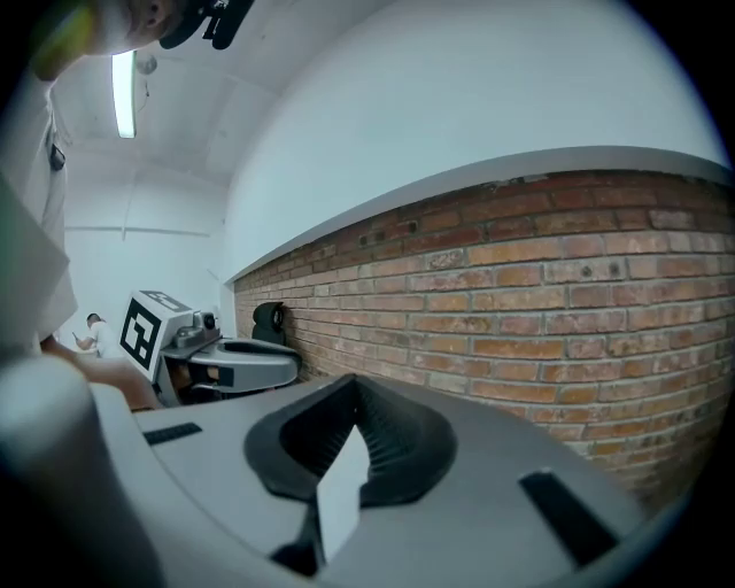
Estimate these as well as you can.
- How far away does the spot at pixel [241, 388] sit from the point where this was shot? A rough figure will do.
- Approximately 11 cm.
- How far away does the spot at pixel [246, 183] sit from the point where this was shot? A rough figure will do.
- Approximately 131 cm.
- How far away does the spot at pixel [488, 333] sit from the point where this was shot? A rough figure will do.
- Approximately 37 cm.
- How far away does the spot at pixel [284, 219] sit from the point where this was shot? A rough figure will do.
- Approximately 74 cm.
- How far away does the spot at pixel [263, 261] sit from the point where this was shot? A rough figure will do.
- Approximately 103 cm.
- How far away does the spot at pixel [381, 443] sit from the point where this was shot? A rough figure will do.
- Approximately 8 cm.
